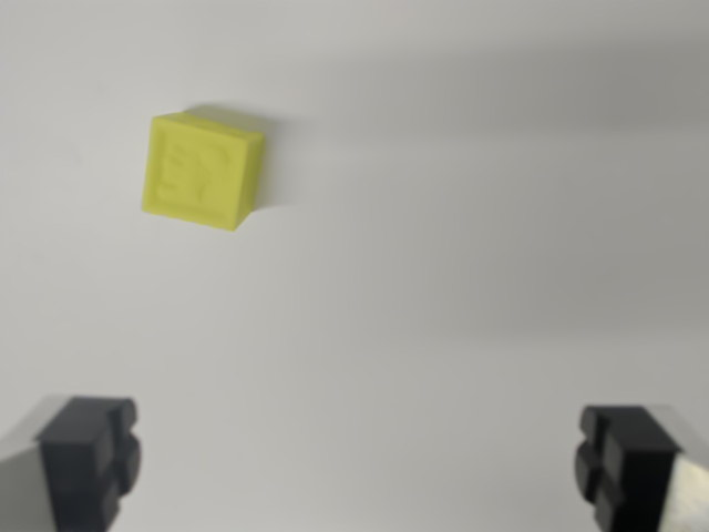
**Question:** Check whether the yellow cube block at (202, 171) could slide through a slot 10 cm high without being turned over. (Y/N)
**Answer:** Y

